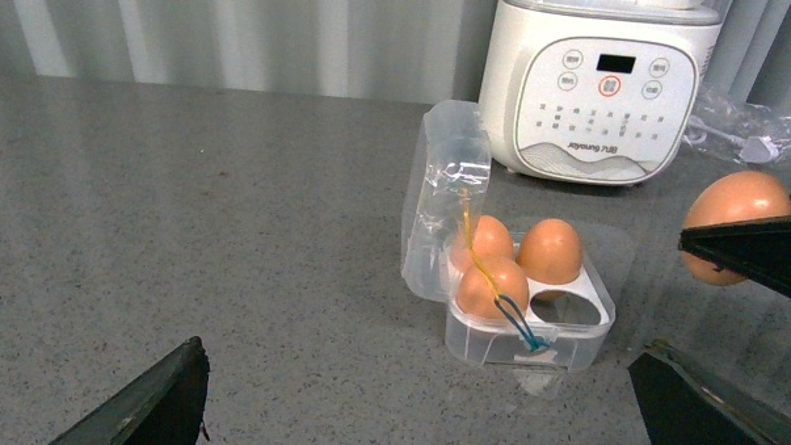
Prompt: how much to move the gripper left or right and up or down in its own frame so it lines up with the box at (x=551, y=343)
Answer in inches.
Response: right: 3.7, then down: 5.1

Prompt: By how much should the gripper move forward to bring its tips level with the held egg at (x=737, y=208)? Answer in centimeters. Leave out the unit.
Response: 13.8

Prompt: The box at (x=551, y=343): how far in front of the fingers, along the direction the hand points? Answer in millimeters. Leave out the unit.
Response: 156

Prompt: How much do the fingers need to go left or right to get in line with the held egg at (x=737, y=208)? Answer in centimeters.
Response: right: 16.0

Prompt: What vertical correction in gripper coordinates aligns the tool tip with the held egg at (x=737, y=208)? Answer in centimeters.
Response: down: 3.4

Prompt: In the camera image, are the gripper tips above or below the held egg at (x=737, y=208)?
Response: below

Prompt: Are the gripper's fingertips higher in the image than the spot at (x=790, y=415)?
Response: yes

